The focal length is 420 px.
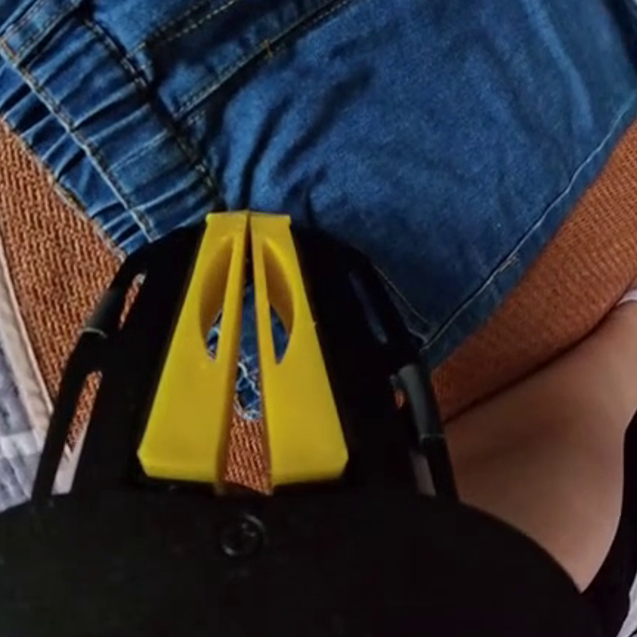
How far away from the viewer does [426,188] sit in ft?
0.80

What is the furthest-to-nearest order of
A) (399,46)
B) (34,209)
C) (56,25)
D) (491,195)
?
1. (491,195)
2. (399,46)
3. (34,209)
4. (56,25)

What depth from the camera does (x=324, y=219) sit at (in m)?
0.22

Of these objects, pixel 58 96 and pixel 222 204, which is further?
pixel 222 204

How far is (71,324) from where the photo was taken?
0.19 m

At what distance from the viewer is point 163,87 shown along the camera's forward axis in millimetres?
158

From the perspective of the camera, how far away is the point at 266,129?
0.623 feet

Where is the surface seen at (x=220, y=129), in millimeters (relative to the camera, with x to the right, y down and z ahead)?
(-46, -91, 182)

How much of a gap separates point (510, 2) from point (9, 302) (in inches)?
15.36

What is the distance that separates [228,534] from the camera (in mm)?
55

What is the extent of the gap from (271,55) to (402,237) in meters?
0.13

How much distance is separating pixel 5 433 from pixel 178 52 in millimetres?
220

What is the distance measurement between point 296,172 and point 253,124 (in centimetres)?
3.4

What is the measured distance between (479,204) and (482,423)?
166 mm

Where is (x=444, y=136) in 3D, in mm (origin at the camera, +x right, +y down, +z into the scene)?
(82, -109, 239)

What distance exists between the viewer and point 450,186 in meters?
0.25

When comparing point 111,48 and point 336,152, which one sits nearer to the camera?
point 111,48

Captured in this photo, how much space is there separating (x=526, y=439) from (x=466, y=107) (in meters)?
0.23

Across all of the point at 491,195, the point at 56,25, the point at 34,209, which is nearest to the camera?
the point at 56,25

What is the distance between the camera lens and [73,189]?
162 mm

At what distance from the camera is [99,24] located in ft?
0.42

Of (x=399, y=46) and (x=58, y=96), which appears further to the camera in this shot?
(x=399, y=46)

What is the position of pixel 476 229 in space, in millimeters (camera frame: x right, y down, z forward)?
(109, -56, 270)
